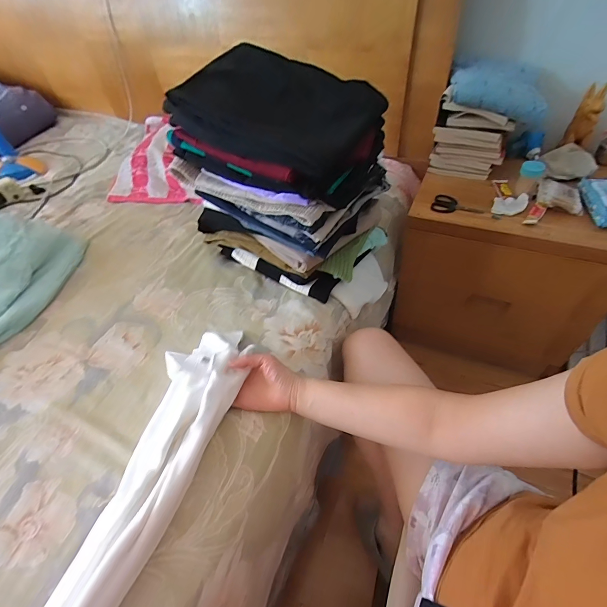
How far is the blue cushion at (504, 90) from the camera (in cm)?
76.1
